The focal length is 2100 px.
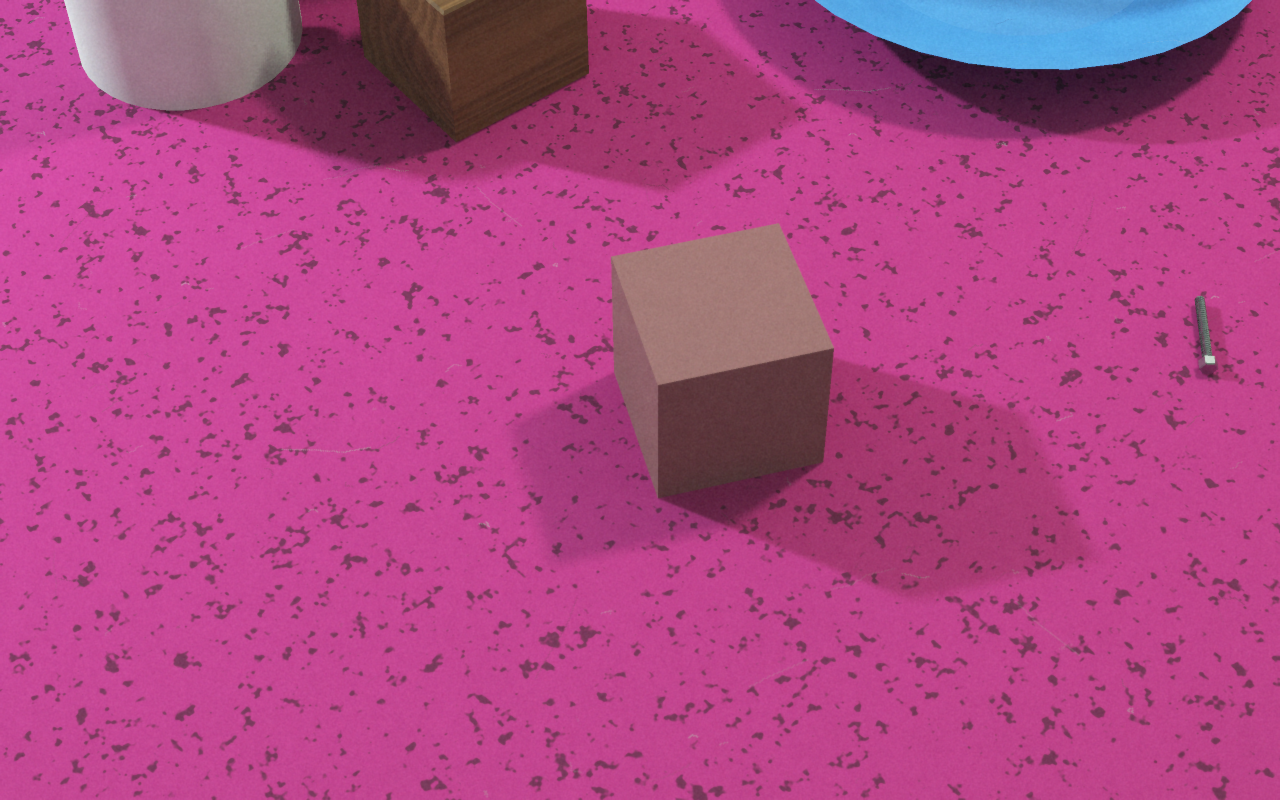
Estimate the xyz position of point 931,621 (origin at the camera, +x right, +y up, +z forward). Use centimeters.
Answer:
(7.5, -5.7, 54.2)

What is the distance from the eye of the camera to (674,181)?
0.65 meters

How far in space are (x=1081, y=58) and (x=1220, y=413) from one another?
13.0cm

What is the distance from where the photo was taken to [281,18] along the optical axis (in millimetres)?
671

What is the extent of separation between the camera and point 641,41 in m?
0.69

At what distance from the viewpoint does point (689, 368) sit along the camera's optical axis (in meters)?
0.54

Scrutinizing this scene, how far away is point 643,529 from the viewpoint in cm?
56.1

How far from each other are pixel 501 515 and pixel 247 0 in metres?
0.20

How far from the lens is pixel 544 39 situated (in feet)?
2.15

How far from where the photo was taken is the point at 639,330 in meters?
0.54

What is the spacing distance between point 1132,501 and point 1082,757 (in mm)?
83

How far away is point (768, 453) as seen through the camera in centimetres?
56.6

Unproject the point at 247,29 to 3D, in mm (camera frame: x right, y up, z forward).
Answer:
(-123, 116, 658)

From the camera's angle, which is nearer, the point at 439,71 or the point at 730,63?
the point at 439,71

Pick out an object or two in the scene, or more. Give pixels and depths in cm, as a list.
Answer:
- cube (720,359): 53.8 cm

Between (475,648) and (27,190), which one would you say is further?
(27,190)

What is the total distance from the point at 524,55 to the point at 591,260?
0.07 metres
